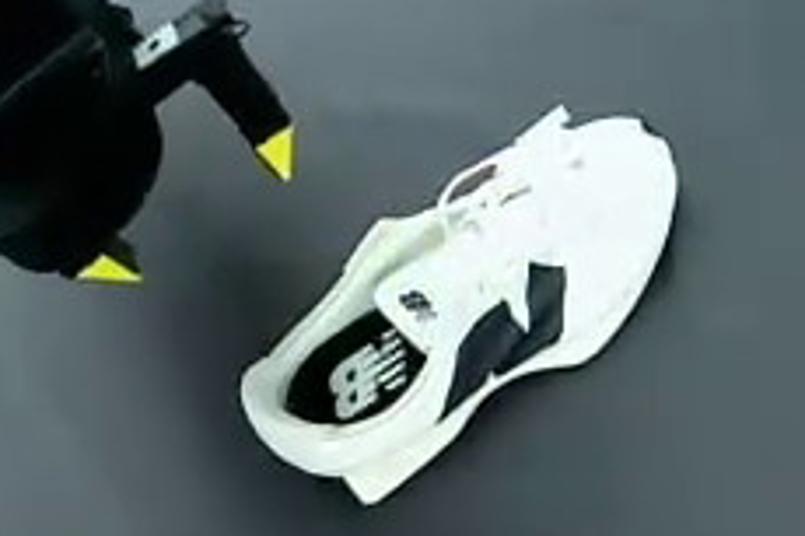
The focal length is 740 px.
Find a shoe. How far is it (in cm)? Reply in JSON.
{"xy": [502, 285], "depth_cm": 39.1}
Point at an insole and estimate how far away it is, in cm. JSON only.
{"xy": [362, 373], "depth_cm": 42.3}
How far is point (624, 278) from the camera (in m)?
0.40
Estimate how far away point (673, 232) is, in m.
0.43
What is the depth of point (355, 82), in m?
0.55
